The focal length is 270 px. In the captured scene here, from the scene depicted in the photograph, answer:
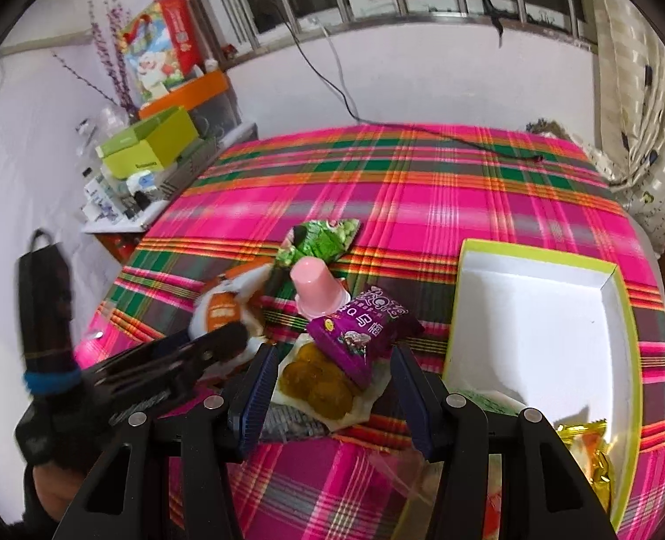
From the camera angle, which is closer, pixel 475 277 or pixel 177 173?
pixel 475 277

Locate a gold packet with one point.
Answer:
(591, 450)

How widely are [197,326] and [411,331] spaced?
14.7cm

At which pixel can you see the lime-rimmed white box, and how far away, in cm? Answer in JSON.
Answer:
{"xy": [536, 314], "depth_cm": 16.1}

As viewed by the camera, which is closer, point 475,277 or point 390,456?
point 390,456

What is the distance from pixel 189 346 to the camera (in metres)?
0.130

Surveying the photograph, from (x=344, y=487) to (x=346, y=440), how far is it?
0.034 meters

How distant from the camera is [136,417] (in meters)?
0.059

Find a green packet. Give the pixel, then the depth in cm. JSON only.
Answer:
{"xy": [318, 241], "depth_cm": 23.3}

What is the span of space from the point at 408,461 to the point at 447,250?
175 millimetres

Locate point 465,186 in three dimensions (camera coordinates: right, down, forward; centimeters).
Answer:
(15.6, -9.9, 28.0)

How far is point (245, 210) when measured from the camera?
356 millimetres

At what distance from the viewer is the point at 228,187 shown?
427 millimetres

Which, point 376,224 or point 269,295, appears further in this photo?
point 376,224

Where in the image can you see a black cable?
(466, 140)

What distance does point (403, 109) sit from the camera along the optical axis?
22.78 inches

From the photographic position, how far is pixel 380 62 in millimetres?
502

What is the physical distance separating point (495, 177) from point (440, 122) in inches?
15.34

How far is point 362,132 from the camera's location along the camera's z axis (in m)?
0.437

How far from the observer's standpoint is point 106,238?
0.856 metres

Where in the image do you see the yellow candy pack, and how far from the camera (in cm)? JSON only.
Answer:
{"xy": [316, 380], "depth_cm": 16.1}

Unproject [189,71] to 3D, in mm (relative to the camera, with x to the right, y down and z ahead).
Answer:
(-393, -551, 518)

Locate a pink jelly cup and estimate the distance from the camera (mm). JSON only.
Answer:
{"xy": [314, 287], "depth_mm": 200}
